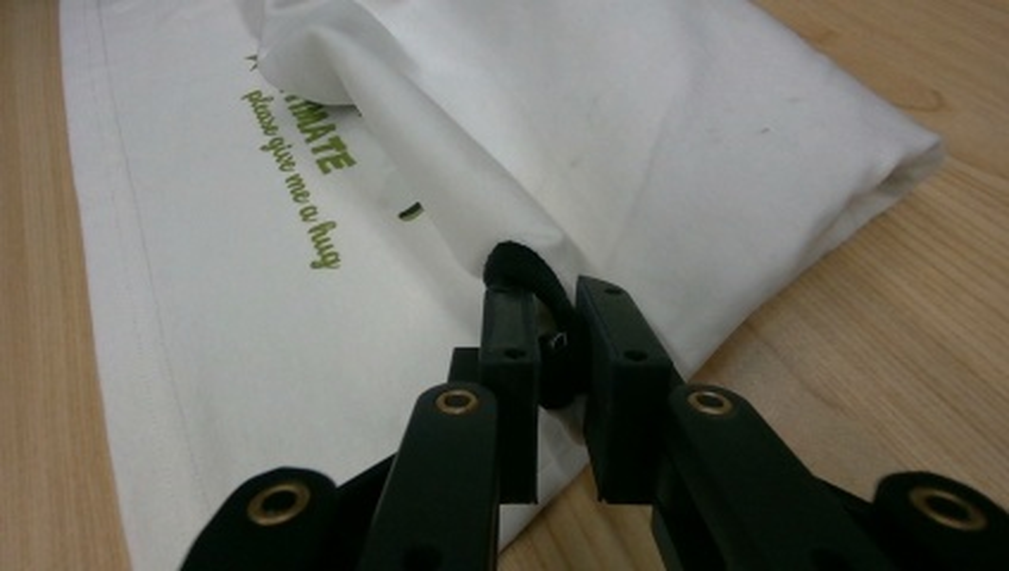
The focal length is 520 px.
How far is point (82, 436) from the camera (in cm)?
13.7
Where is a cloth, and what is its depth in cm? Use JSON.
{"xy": [636, 136], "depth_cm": 14.5}
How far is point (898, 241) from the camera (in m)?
0.132
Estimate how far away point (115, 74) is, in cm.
22.2
